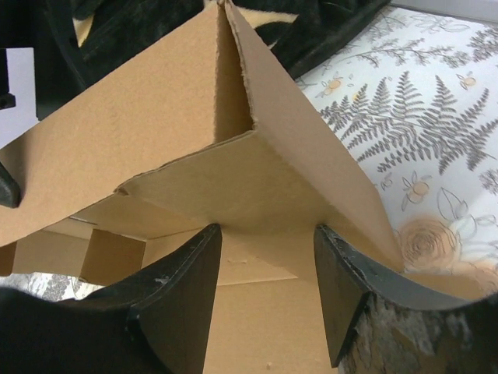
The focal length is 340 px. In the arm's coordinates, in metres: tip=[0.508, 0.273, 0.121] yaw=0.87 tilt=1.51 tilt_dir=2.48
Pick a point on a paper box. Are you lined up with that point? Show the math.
Paper box: pixel (193, 144)
Where the gripper would land if lowered straight down: (266, 232)
Error right in the picture ≈ 0.011 m, after correcting for the viewing angle (in raw pixels, the point is left of the landing spot)
Error up in the picture ≈ -0.002 m
Picture right, in the arm's axes = (cos(yaw), sin(yaw)) = (cos(0.87), sin(0.87)) = (0.645, 0.764)
Picture up, in the arm's axes = (-sin(yaw), cos(yaw)) = (-0.764, 0.645)
Move = error right × picture right + error up × picture up = 0.011 × (0.645, 0.764) + (-0.002) × (-0.764, 0.645) = (0.009, 0.007) m
Goal = tip + move = (0.508, 0.273) + (0.009, 0.007) = (0.517, 0.280) m
Length of the move = √(0.009² + 0.007²) = 0.011 m
Lined up (within 0.02 m)? 0.011 < 0.02, so yes
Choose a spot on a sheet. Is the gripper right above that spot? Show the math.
Sheet: pixel (451, 99)
Where the gripper would land if lowered straight down: (266, 232)
Error right in the picture ≈ 0.104 m
Error up in the picture ≈ 0.142 m
Picture right, in the arm's axes = (cos(yaw), sin(yaw)) = (cos(0.87), sin(0.87)) = (0.645, 0.764)
Picture up, in the arm's axes = (-sin(yaw), cos(yaw)) = (-0.764, 0.645)
Move = error right × picture right + error up × picture up = 0.104 × (0.645, 0.764) + 0.142 × (-0.764, 0.645) = (-0.041, 0.171) m
Goal = tip + move = (0.508, 0.273) + (-0.041, 0.171) = (0.467, 0.444) m
Length of the move = √((-0.041)² + 0.171²) = 0.176 m
Lined up (within 0.02 m)? 0.176 ≥ 0.02, so no
